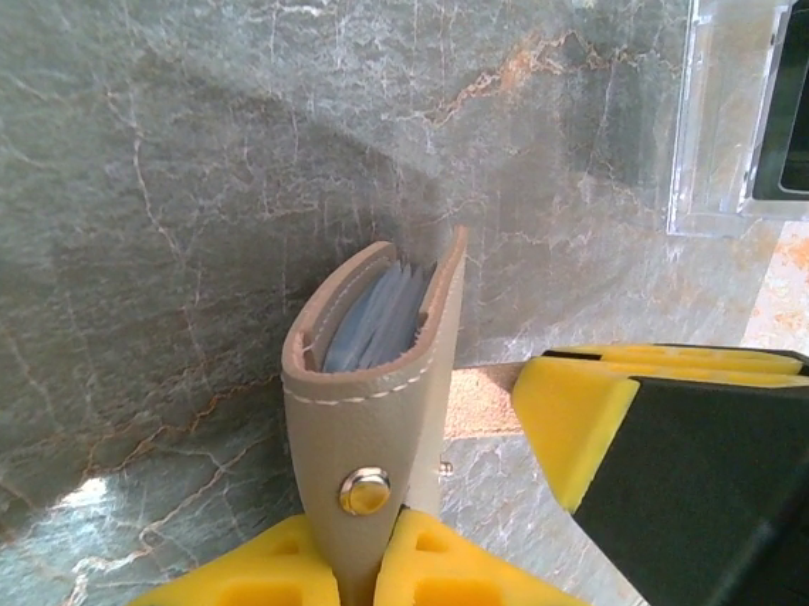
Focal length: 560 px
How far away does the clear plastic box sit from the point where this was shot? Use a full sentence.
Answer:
The camera's distance to the clear plastic box comes out to 233 mm.
